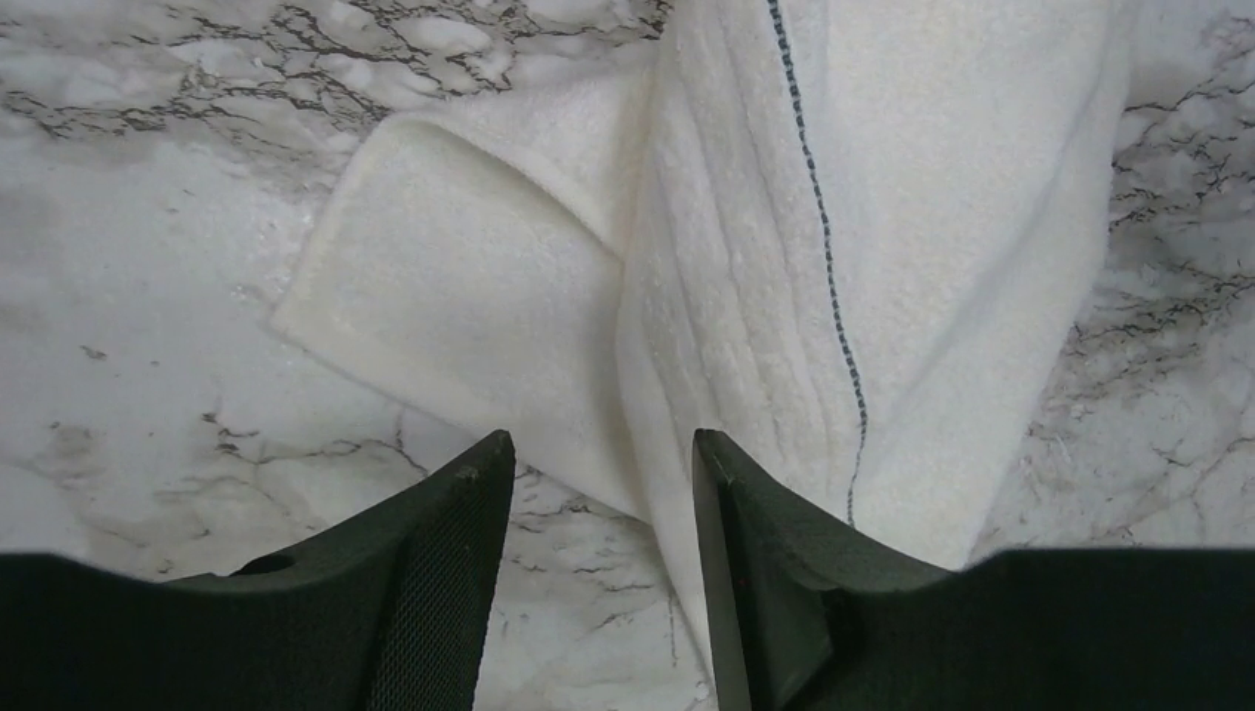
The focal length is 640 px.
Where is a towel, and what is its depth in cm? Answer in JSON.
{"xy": [751, 236], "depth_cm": 17.3}
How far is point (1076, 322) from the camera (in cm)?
26.9
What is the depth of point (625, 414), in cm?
20.6
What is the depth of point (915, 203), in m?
0.193
